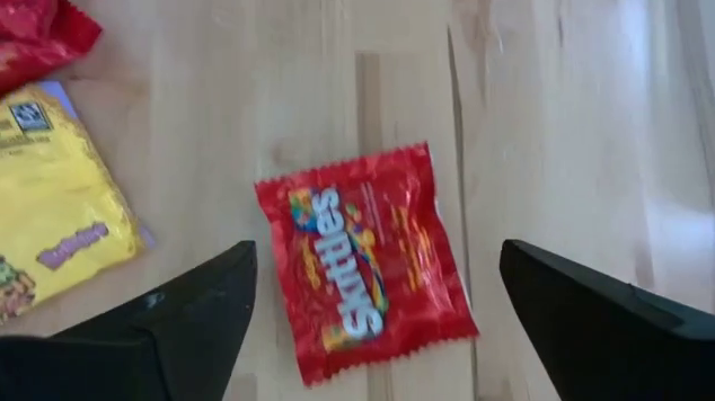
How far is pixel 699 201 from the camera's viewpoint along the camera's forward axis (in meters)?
0.17

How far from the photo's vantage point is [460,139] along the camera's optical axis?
16.4 cm

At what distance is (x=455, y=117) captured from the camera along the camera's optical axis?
0.17m

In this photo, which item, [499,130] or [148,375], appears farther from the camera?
[499,130]

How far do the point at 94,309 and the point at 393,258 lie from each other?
0.12 meters

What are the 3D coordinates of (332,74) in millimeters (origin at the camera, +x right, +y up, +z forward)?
(-11, 55, 162)

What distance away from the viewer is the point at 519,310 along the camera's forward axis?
4.01 inches

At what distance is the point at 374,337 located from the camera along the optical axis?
142mm

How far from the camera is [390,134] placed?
0.527 feet

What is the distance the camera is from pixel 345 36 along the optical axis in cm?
16.4

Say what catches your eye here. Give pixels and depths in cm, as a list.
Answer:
- lone red packet [363, 263]: 14.5 cm

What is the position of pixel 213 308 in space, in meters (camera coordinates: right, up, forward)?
(-0.030, -0.022, 0.076)

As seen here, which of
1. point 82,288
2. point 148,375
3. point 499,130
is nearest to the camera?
point 148,375

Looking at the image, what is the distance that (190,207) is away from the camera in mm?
149

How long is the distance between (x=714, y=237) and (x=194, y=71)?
246 mm

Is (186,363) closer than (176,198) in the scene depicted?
Yes

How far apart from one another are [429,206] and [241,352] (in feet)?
0.31

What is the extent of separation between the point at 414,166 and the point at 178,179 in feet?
0.32
